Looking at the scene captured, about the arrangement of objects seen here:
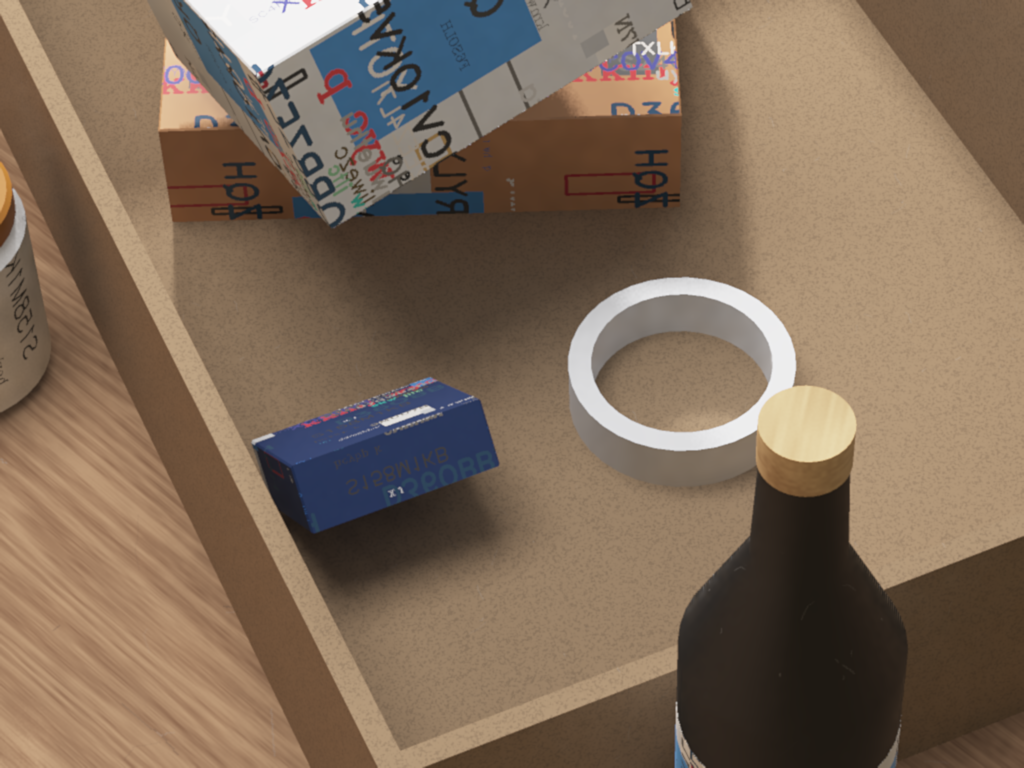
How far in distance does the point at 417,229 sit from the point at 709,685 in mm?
438

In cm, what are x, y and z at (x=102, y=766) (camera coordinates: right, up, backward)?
(-16.0, -14.9, -129.7)

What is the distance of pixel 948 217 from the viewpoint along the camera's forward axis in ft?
4.816

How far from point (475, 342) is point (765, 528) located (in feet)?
1.344

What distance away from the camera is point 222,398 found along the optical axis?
1412 mm

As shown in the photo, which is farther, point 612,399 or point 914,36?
point 914,36

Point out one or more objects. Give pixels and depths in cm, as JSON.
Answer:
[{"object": "bottle", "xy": [793, 616], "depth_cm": 105.3}]

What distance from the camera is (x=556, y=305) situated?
144.1 centimetres

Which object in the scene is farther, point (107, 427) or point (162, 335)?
point (107, 427)

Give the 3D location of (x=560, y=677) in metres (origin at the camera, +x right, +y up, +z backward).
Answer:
(0.019, -0.116, -1.315)

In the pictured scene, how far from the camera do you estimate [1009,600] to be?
123.6cm

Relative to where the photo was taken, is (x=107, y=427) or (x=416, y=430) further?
(x=107, y=427)

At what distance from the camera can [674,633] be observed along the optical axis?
4.354 feet

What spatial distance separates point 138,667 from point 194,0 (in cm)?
26.6

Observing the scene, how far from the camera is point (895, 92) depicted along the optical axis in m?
1.519

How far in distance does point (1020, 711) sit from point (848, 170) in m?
0.296

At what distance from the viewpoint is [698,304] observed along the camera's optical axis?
1415mm

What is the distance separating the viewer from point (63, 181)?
1.390 meters
